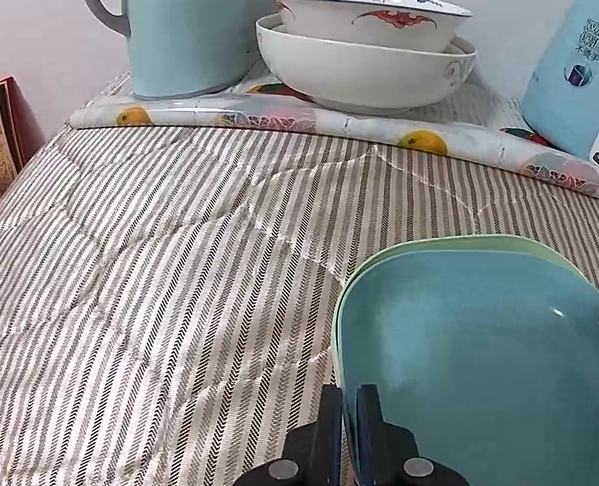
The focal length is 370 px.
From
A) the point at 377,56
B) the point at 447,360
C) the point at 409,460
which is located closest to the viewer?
the point at 409,460

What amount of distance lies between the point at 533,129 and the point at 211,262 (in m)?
0.345

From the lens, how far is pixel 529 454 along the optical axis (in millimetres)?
117

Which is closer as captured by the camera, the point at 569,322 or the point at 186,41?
the point at 569,322

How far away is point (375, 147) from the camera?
28.0cm

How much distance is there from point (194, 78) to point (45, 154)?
164 millimetres

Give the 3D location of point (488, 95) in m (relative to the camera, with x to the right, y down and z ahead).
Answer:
(0.214, -0.185, 0.376)

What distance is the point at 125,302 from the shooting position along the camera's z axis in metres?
0.191

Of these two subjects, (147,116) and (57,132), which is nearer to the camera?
(147,116)

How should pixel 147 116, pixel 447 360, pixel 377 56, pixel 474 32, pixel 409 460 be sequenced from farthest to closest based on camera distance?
1. pixel 474 32
2. pixel 147 116
3. pixel 377 56
4. pixel 447 360
5. pixel 409 460

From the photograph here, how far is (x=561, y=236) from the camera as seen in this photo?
225 mm

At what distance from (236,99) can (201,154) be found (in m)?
0.058

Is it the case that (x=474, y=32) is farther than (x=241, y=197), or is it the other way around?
(x=474, y=32)

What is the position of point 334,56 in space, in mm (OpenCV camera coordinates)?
(20, -131, 234)

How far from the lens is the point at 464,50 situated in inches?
11.36

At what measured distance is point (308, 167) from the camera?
0.262 m

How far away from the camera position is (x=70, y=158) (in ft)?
0.952

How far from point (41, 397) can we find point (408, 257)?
20.2 cm

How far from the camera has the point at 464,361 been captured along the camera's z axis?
0.476ft

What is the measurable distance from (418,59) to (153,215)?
0.675 feet

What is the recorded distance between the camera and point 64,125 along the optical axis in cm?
33.1

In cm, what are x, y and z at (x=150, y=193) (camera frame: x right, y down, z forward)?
(-10.6, -3.8, 24.8)

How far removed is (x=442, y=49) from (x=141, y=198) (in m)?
0.265
